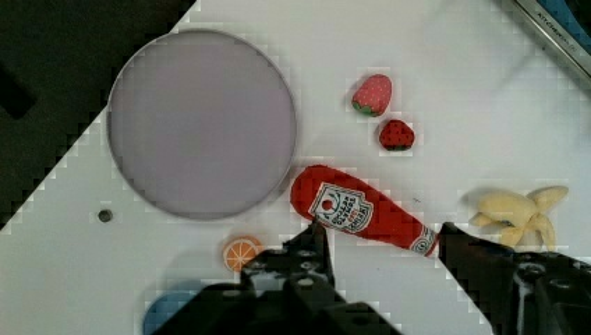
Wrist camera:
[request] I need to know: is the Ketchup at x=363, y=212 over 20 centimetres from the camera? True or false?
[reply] true
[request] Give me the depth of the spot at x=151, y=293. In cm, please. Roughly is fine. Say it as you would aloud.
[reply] fifty-six centimetres
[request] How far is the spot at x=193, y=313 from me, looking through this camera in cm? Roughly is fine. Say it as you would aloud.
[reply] ten centimetres
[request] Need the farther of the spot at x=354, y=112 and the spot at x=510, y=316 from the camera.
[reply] the spot at x=354, y=112
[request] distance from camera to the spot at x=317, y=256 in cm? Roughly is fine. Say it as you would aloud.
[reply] thirteen centimetres
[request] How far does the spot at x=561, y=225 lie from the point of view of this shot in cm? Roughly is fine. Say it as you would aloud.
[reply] fifty-eight centimetres
